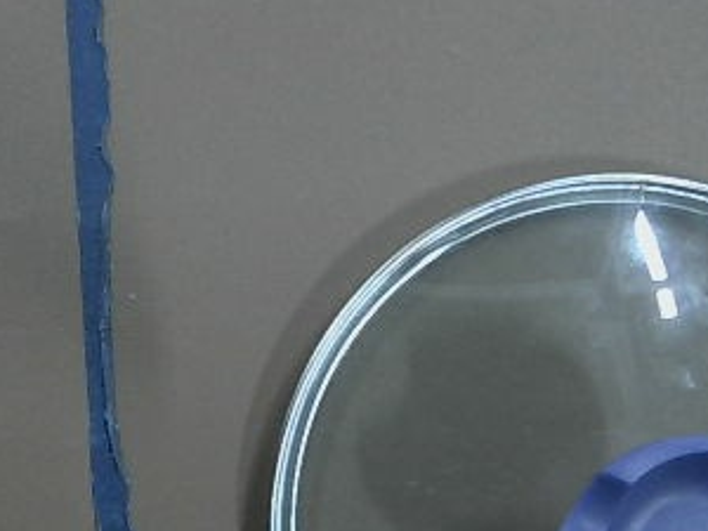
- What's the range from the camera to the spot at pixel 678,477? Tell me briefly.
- Around 22.9 cm.
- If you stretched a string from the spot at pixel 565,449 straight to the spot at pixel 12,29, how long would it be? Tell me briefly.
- The distance is about 17.4 cm.
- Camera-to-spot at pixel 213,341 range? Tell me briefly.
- 27.3 cm from the camera.
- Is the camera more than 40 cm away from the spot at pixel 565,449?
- No.
